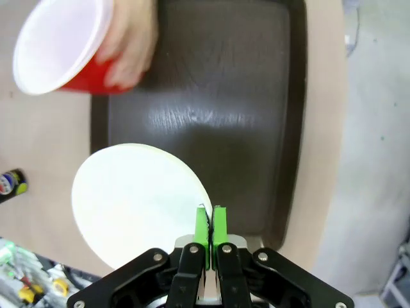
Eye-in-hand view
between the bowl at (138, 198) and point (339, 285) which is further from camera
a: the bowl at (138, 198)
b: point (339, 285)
b: point (339, 285)
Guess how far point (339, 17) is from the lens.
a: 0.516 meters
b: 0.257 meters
b: 0.257 meters
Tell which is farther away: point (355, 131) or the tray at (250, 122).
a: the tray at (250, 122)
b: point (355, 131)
b: point (355, 131)
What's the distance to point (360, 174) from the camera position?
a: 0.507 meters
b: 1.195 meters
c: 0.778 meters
b: 1.195 meters
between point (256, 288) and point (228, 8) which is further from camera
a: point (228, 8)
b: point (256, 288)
a: point (228, 8)
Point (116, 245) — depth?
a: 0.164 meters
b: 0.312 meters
a: 0.164 meters
